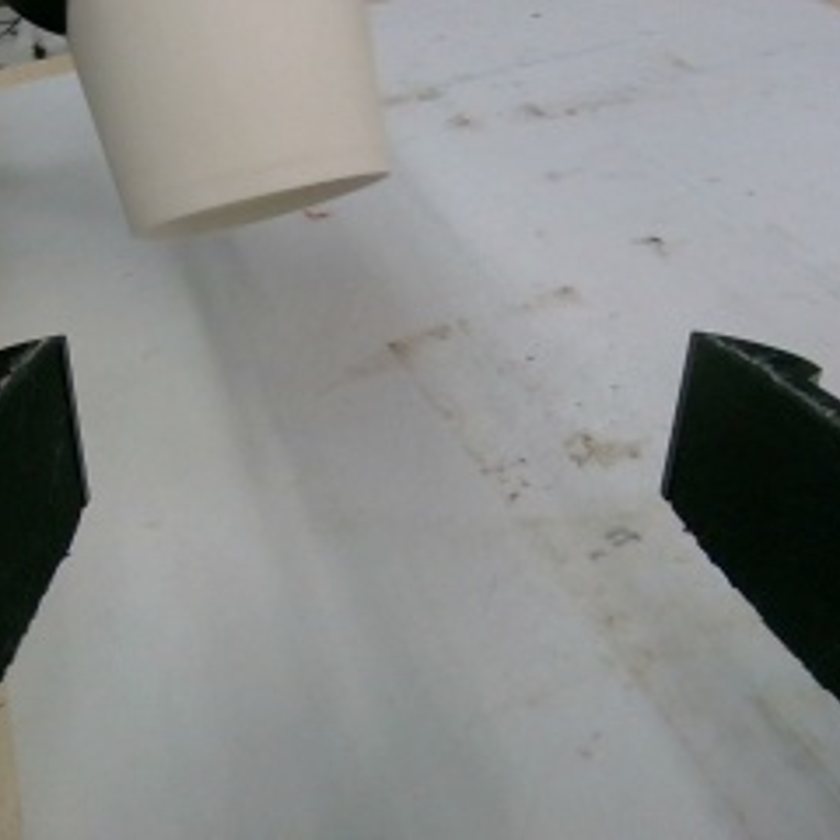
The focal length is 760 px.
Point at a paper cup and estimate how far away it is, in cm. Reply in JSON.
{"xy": [229, 82], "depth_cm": 12.9}
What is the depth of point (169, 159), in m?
0.135
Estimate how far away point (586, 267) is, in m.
0.289
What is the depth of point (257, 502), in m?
0.222
